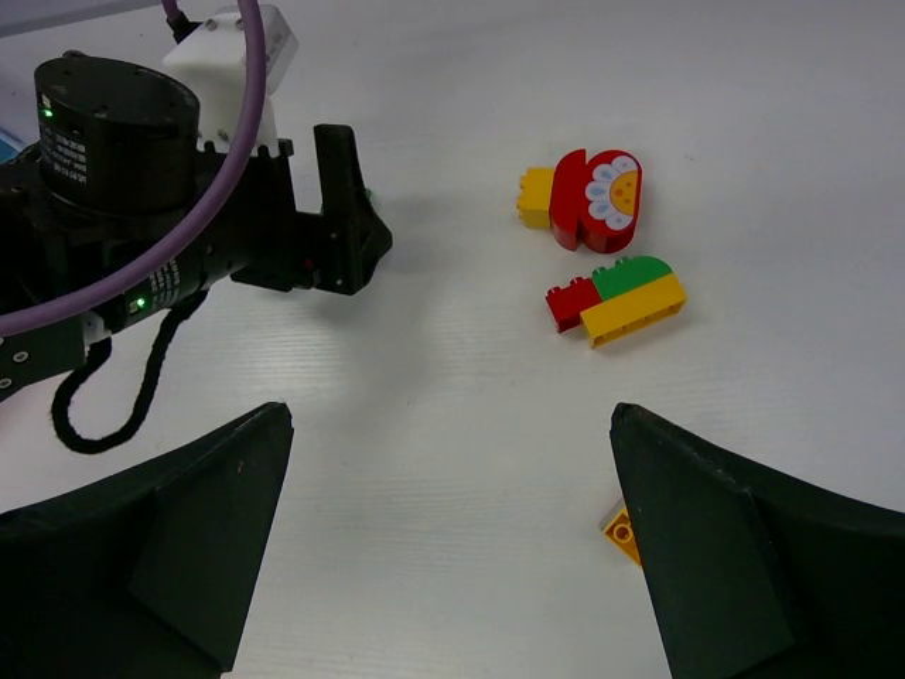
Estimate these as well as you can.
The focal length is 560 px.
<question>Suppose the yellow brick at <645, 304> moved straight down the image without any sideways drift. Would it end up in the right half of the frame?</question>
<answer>Yes</answer>
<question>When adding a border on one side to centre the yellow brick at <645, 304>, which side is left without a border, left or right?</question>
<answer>Left</answer>
